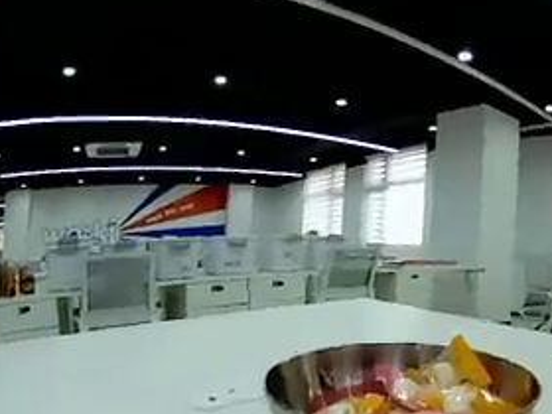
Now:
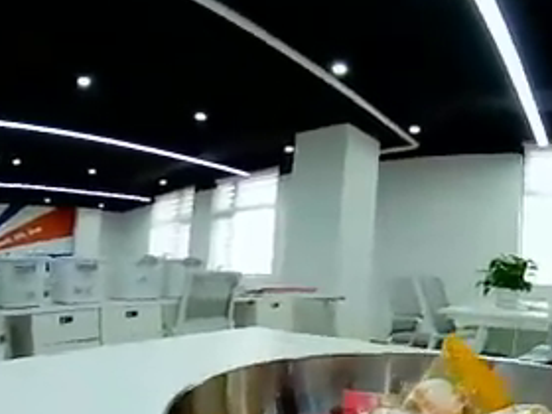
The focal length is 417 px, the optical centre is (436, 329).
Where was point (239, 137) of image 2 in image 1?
[385, 117]
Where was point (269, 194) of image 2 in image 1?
[418, 169]
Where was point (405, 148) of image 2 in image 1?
[544, 126]
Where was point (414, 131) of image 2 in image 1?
[551, 109]
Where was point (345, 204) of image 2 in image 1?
[487, 181]
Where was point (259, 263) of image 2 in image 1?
[410, 233]
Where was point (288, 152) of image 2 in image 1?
[432, 131]
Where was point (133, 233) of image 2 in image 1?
[286, 206]
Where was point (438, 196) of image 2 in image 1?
out of view
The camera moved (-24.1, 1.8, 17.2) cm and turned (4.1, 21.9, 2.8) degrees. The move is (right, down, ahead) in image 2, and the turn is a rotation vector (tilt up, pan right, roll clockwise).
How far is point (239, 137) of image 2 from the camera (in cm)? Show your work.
Match in image 1: (385, 117)
Lens distortion: too large to triangulate
Depth ≈ 435.1 cm
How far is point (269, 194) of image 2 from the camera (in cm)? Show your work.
Match in image 1: (418, 169)
Lens distortion: too large to triangulate
Depth ≈ 522.8 cm
